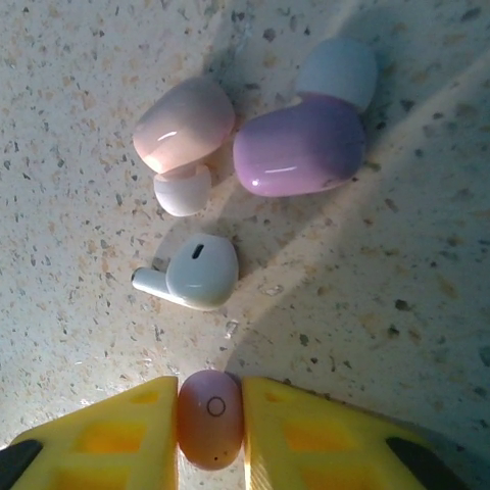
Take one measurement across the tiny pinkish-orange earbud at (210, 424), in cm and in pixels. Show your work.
True size ≈ 2.2 cm
Edge pixels: (210, 370), (210, 470)
Size in the image = 470 - 370 = 100 px
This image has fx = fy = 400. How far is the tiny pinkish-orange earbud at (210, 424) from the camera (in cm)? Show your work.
Depth = focal length × true size / size in the image = 400 × 2.2 / 100 = 8.8 cm
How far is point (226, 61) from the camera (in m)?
0.077
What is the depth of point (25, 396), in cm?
17.5
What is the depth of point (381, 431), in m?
0.067
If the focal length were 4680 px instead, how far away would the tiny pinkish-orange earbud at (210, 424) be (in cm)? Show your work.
Depth = focal length × true size / size in the image = 4680 × 2.2 / 100 = 103.0 cm
